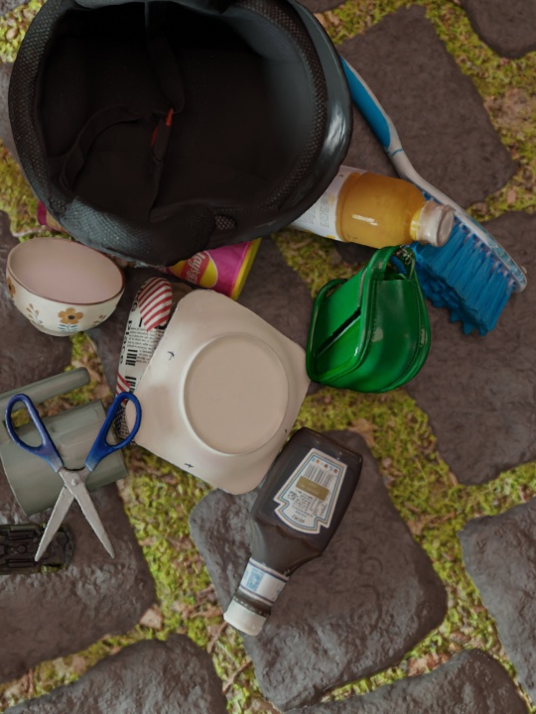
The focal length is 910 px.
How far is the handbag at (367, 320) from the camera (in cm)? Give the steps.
Opposite edges: (381, 248), (380, 393)
Real size across the line of sight ~ 13.3 cm
Apparent size = sqrt((381 - 380)**2 + (393 - 248)**2) = 145 px
Distance = focal length * real size / apparent size = 910 * 13.3 / 145 = 83.5 cm
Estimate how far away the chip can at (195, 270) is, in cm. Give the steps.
Opposite edges: (38, 222), (253, 260)
Real size across the line of sight ~ 21.2 cm
Apparent size = sqrt((253 - 38)**2 + (260 - 222)**2) = 218 px
Distance = focal length * real size / apparent size = 910 * 21.2 / 218 = 88.5 cm
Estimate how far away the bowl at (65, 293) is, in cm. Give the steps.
Opposite edges: (7, 285), (124, 285)
Real size across the line of sight ~ 11.2 cm
Apparent size = 124 - 7 = 117 px
Distance = focal length * real size / apparent size = 910 * 11.2 / 117 = 87.1 cm
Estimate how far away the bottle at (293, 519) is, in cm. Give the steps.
Opposite edges: (333, 439), (237, 630)
Real size across the line of sight ~ 20.0 cm
Apparent size = sqrt((333 - 237)**2 + (630 - 439)**2) = 214 px
Distance = focal length * real size / apparent size = 910 * 20.0 / 214 = 85.0 cm
